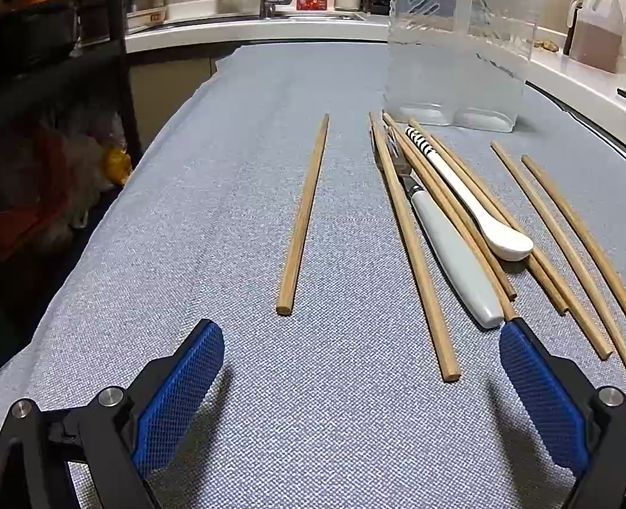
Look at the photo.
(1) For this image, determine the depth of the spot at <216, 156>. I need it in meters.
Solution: 0.269 meters.
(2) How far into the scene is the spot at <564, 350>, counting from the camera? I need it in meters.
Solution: 0.129 meters.
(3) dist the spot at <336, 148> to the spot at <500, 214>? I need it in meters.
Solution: 0.137 meters.
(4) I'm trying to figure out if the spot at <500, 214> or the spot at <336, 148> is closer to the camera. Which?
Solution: The spot at <500, 214>.
